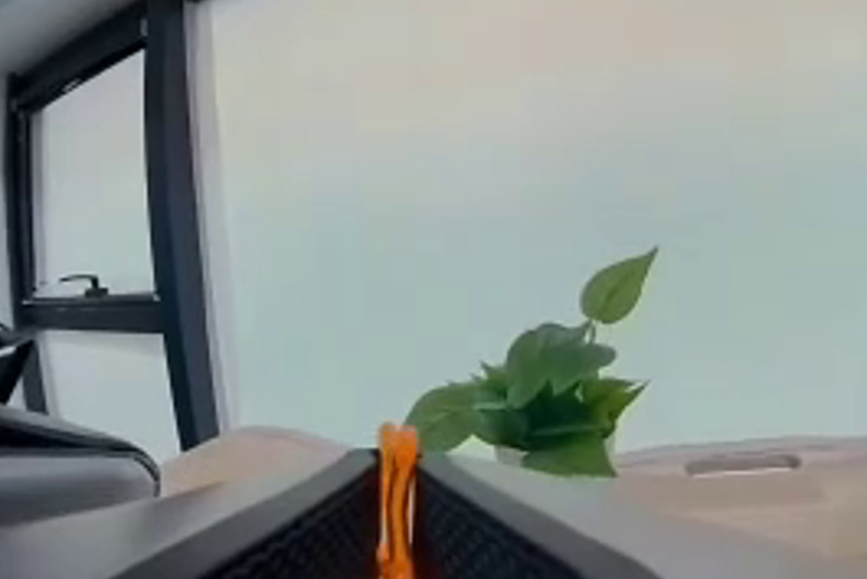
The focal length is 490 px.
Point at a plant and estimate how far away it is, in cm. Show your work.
Location: (551, 407)
Edges: (527, 330), (607, 446)
Apparent size = √((607 - 527)² + (446 - 330)²) = 141 px
Physical size ≈ 10.4 cm
Depth = focal length × physical size / apparent size = 490 × 10.4 / 141 = 36.1 cm
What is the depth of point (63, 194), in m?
1.424
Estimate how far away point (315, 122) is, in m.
1.061
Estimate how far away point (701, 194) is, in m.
0.766
